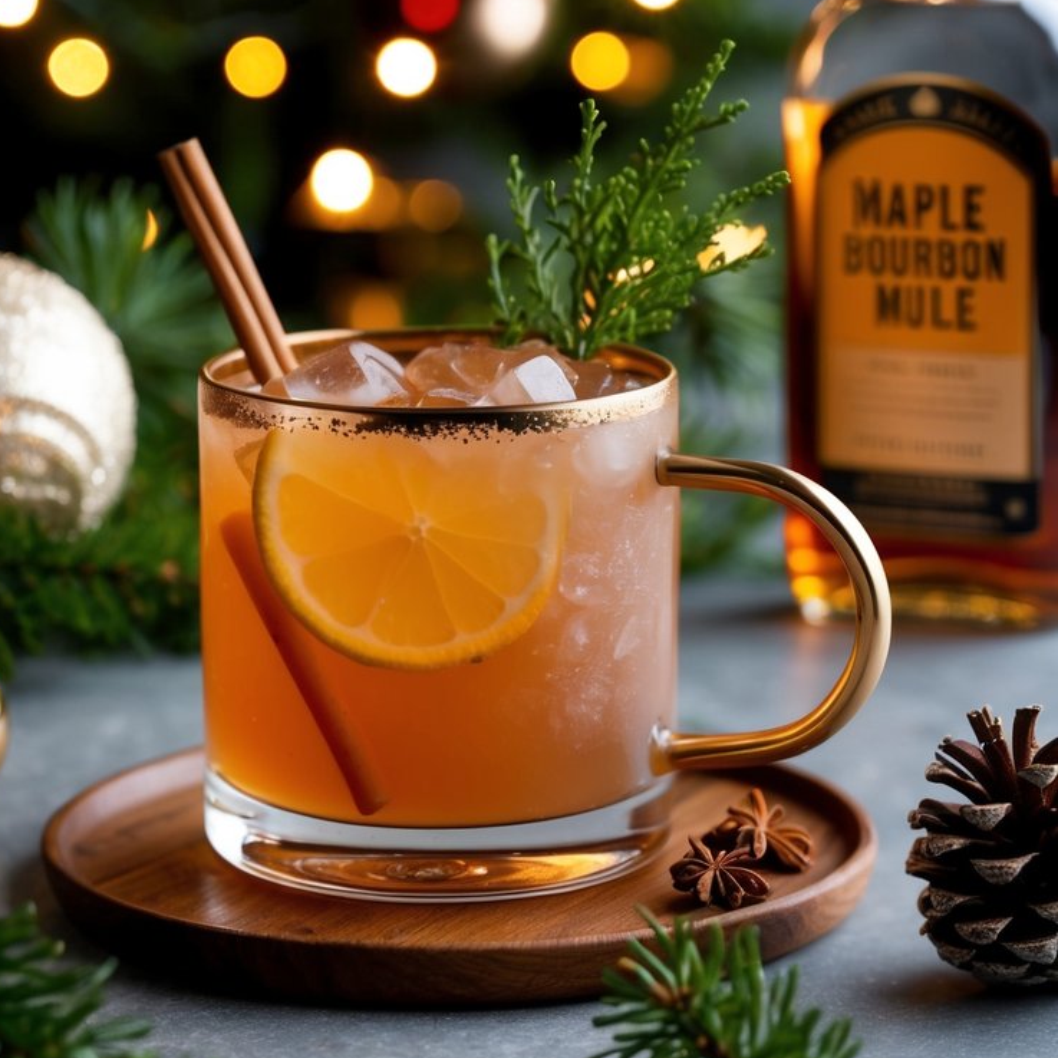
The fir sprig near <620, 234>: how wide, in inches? Width-wise, the fir sprig near <620, 234> comes in at 1.8 inches.
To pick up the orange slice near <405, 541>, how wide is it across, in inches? The width across the orange slice near <405, 541> works out to 2.2 inches.
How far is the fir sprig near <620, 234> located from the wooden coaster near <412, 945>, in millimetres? The estimated distance from the wooden coaster near <412, 945> to the fir sprig near <620, 234> is 155 millimetres.
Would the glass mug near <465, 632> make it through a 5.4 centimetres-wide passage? Nope
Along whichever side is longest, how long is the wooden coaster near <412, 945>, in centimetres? At its longest, the wooden coaster near <412, 945> measures roughly 14.7 centimetres.
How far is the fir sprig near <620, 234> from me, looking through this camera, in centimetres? The distance between the lens and the fir sprig near <620, 234> is 69.1 centimetres.
